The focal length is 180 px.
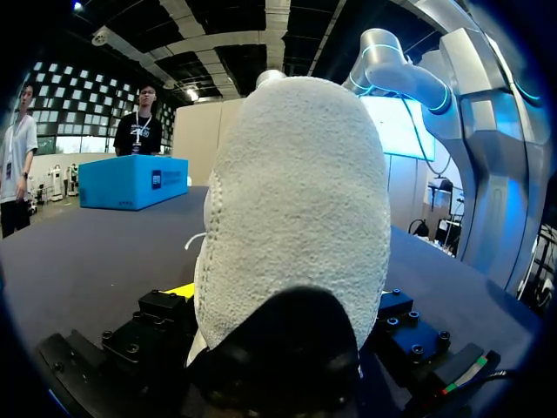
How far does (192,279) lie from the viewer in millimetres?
151

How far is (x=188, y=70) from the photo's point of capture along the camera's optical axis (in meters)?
3.771

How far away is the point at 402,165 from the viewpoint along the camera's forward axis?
2047mm

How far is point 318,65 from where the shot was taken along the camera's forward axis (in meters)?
3.495

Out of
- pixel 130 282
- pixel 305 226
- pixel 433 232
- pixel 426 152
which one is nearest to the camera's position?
pixel 305 226

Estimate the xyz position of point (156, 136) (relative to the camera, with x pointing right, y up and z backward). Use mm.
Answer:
(-1134, 722, -1347)

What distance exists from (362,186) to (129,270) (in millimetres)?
210

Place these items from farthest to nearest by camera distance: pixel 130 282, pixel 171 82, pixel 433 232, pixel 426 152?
1. pixel 171 82
2. pixel 433 232
3. pixel 426 152
4. pixel 130 282

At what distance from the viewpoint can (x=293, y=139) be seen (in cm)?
5.1

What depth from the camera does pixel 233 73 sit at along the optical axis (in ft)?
13.612

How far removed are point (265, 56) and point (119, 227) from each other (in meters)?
5.291

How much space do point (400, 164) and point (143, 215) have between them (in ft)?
8.917

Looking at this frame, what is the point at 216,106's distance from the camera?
2.172 m

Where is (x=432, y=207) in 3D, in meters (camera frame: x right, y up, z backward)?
(2.398, 0.085, -2.097)

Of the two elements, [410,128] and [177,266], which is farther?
[410,128]

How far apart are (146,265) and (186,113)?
282.7cm

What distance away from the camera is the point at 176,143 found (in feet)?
7.559

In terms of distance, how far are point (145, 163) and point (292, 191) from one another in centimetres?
49.6

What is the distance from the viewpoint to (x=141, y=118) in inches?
43.98

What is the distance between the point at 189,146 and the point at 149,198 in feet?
7.527

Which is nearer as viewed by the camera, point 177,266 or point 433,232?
point 177,266

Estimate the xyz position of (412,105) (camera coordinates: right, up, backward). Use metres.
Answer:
(1.362, 1.076, -1.225)

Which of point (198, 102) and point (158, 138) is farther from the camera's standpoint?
point (198, 102)
